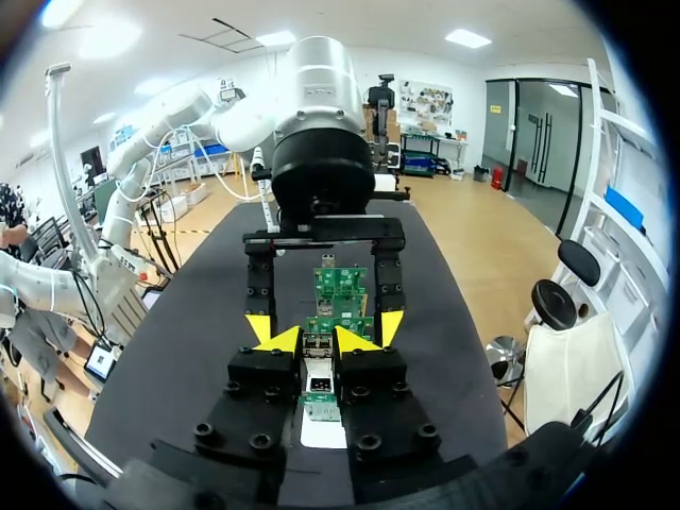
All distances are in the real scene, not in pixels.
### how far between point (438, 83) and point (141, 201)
My estimate is 460.2 cm.

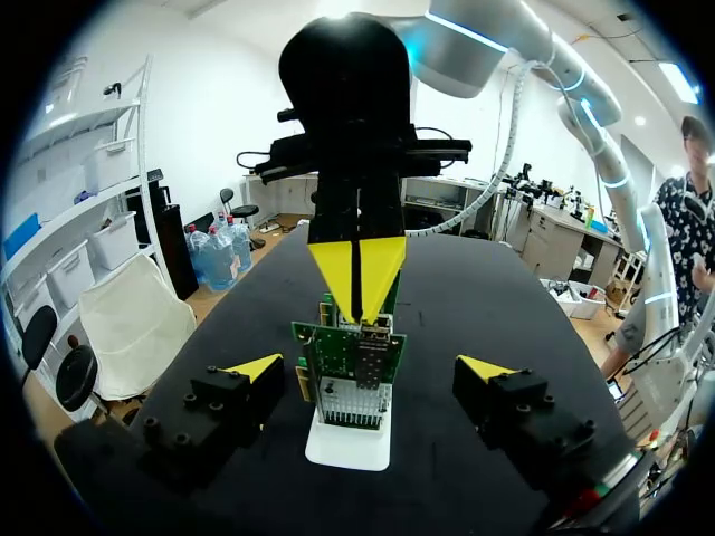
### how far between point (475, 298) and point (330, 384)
My estimate is 36.4 cm.

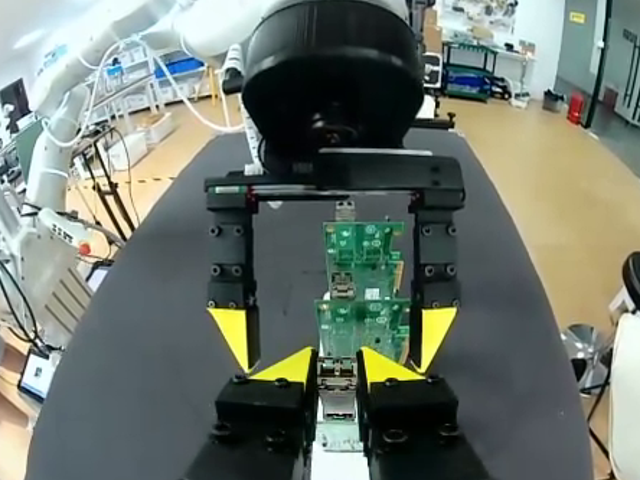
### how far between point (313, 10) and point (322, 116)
My estimate is 3.9 cm.

